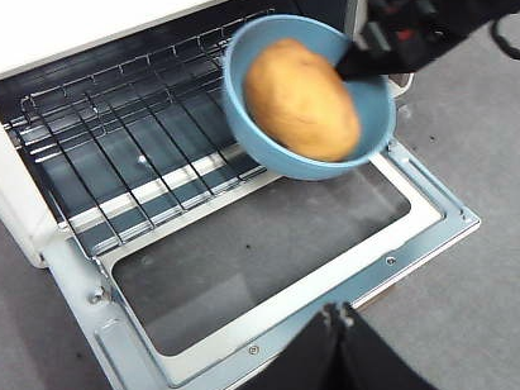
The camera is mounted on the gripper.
Input: Estimate the distance between the fingertips and the potato located at (297,98). (in centimetres) Round it. Number only.
Output: 29
Input: If I wanted my jaws lined up with the blue bowl located at (373,103), how far would I slide sideways in centimetres? Round it. Number only. Positive means right.
Output: 3
Input: find the forward offset of the blue bowl located at (373,103) from the fingertips along the gripper's pointing direction
(in centimetres) Round it. Number only.
Output: 33
